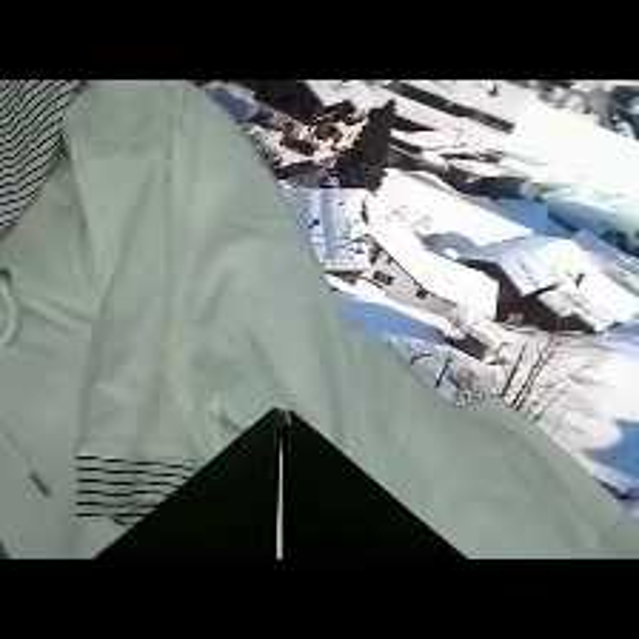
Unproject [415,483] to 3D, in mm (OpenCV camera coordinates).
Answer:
(75, 71, 357)

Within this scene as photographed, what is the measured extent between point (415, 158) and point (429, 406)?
14.8 centimetres

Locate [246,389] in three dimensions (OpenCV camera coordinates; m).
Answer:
(-0.018, 0.020, 0.373)

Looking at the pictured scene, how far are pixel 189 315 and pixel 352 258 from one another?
10.4 centimetres

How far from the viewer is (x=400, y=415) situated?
1.209ft

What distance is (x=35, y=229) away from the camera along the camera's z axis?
43.9 centimetres

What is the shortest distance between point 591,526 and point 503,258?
0.153m

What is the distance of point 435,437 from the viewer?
0.364 metres

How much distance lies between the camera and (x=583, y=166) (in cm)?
36.4

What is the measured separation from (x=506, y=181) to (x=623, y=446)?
16.0cm

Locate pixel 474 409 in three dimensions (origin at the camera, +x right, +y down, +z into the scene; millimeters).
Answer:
(112, 31, 372)

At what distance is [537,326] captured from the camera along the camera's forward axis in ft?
1.197

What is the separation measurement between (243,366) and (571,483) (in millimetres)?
190

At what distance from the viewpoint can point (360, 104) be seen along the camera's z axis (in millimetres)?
400

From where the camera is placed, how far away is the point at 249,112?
41.8cm

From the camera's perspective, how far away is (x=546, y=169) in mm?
369

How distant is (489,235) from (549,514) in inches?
6.21

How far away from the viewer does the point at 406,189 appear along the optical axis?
389 mm
